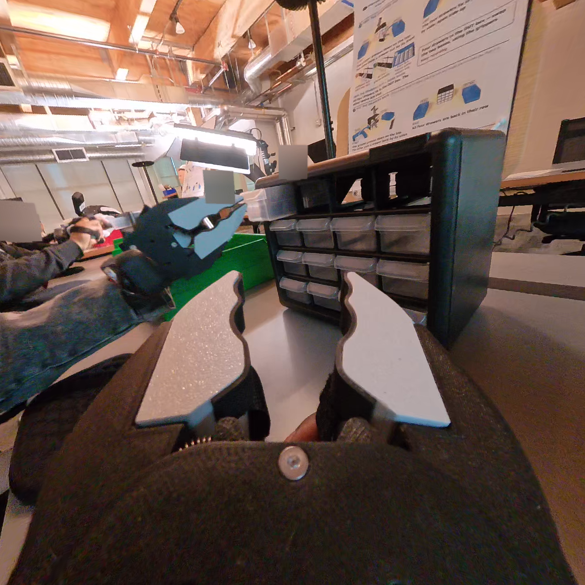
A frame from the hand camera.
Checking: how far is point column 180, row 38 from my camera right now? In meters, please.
4.010 meters
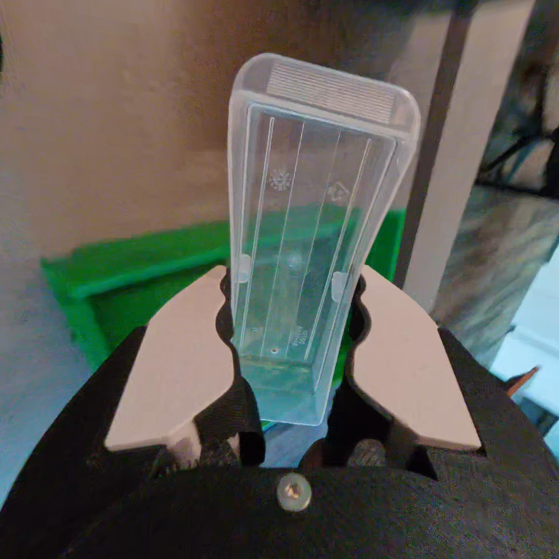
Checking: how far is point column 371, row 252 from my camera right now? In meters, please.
0.337 meters
